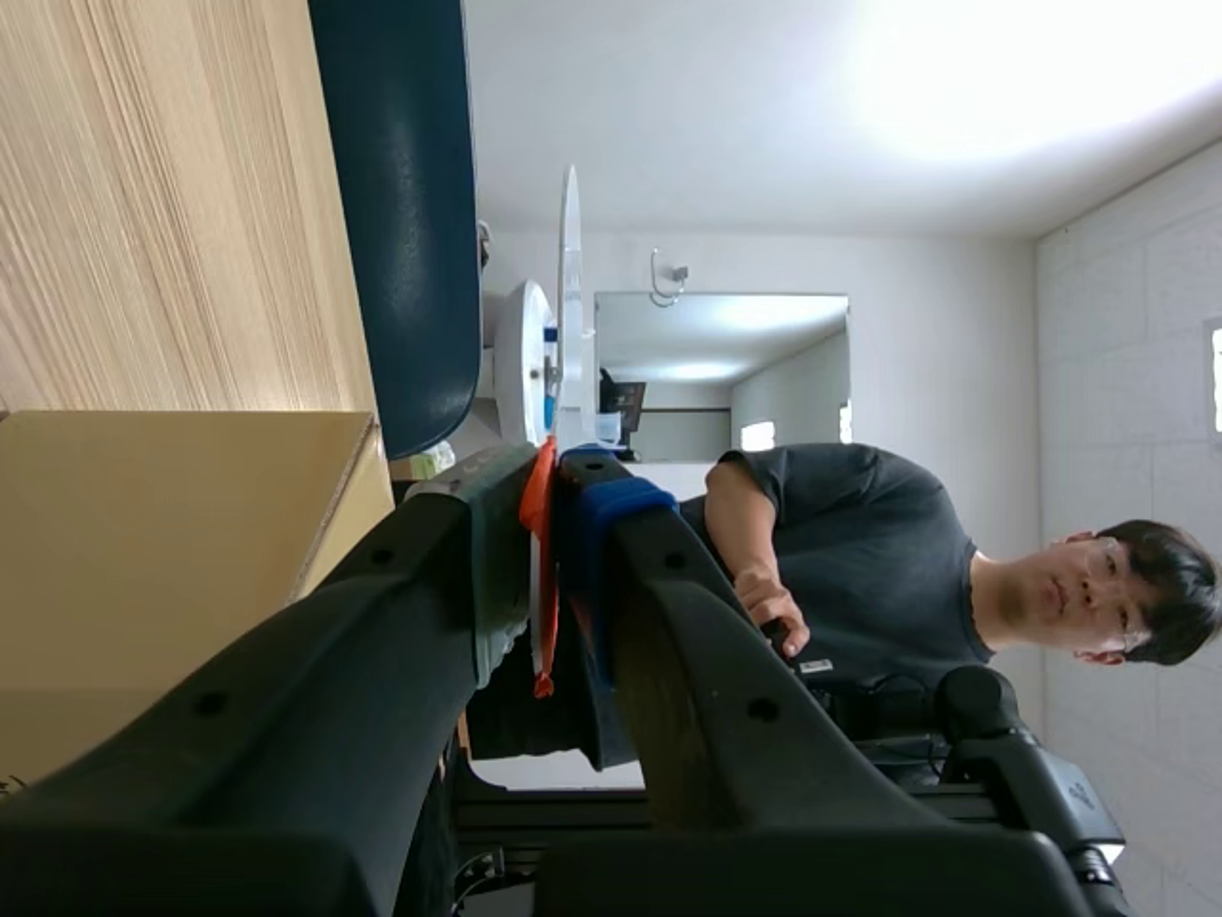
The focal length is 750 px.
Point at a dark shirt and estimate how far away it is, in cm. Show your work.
Position in the image: (875, 553)
Endpoints: (826, 444), (915, 676)
Span in pixels = sqrt((915 - 826)^2 + (676 - 444)^2) = 248 px
Actual span: about 35.6 cm
Depth = focal length * actual span / span in pixels = 750 * 35.6 / 248 = 107.7 cm
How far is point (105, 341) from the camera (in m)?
0.252
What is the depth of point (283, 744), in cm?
6.2
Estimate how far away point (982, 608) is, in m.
1.088
